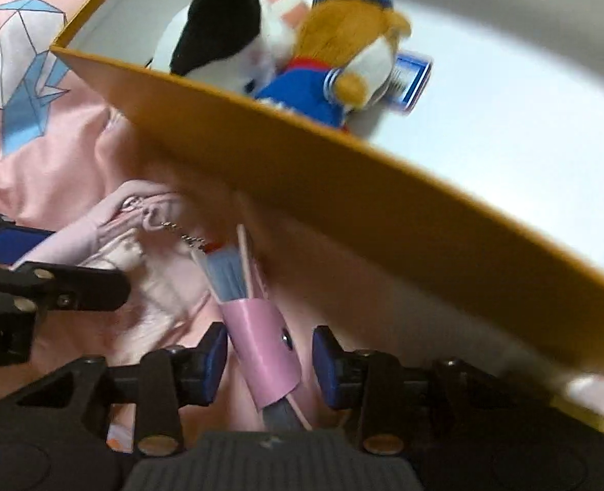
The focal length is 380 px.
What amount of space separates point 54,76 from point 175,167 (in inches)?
4.13

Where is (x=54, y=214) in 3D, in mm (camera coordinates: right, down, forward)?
(-153, -20, 200)

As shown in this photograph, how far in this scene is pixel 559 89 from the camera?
0.638 ft

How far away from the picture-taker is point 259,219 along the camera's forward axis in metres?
0.217

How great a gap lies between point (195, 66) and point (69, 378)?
16.2 centimetres

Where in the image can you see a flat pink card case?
(264, 345)

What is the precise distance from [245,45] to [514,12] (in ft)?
0.566

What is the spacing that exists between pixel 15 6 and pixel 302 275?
0.285 m

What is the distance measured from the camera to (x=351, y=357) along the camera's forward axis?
0.334 feet

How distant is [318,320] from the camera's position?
0.669 ft

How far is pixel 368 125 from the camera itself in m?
0.214

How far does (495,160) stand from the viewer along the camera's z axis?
19.8 cm

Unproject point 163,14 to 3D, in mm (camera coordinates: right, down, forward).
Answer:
(-80, -140, 187)

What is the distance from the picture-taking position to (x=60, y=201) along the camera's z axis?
0.203 meters

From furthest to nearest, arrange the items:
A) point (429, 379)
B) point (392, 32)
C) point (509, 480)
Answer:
1. point (392, 32)
2. point (429, 379)
3. point (509, 480)

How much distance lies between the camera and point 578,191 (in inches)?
7.27

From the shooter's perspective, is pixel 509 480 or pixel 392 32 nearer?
pixel 509 480

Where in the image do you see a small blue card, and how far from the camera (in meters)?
[407,83], 0.211 meters

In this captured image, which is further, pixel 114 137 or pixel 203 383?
pixel 114 137
